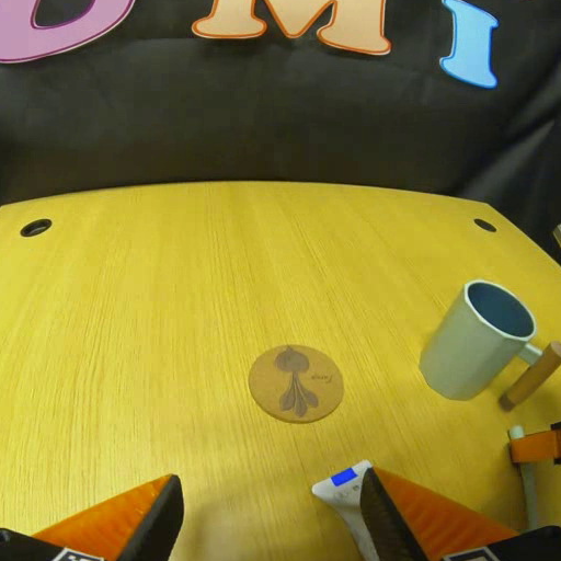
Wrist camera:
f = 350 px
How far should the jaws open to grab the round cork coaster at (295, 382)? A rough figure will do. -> A gripper closing on the round cork coaster at (295, 382) needs an opening of about 73 millimetres.
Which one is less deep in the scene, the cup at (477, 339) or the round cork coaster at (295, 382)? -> Comparing the cup at (477, 339) and the round cork coaster at (295, 382), the smaller distance from the camera belongs to the cup.
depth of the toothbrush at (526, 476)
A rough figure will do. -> Seen from the camera, the toothbrush at (526, 476) lies at a depth of 203 millimetres.
